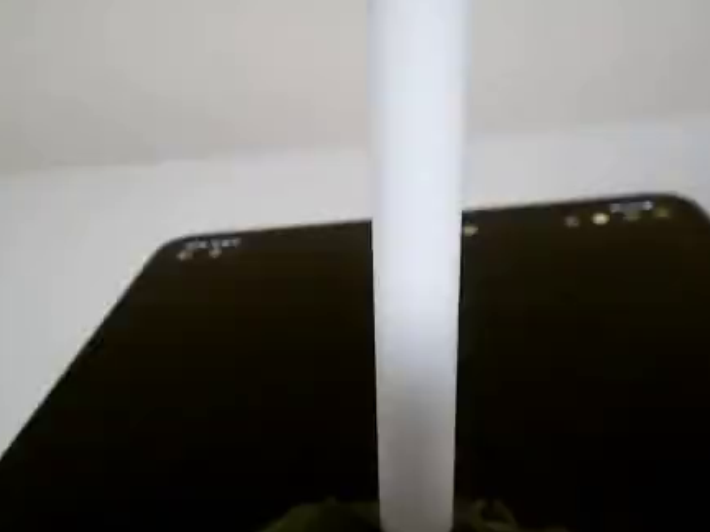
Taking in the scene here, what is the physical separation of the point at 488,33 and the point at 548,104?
0.05 m

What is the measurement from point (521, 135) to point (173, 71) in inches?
8.23

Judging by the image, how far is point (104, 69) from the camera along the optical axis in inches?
13.35

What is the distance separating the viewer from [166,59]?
1.098ft

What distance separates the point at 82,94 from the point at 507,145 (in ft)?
0.85

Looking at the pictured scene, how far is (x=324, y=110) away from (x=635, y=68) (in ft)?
0.56

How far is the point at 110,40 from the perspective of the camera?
13.06 inches

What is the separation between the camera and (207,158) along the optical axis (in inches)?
14.04

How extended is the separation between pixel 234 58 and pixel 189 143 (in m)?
0.06

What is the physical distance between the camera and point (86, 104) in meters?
0.35

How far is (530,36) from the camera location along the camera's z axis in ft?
1.05

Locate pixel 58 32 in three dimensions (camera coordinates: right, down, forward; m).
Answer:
(-0.174, -0.137, 0.331)

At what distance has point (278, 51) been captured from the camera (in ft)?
1.08

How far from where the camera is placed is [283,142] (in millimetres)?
349

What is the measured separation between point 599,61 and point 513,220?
0.15 meters

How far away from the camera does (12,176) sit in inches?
14.63

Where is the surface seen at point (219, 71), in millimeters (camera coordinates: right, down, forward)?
(-80, -114, 335)

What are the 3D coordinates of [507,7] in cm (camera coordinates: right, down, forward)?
(8.0, -13.7, 31.4)
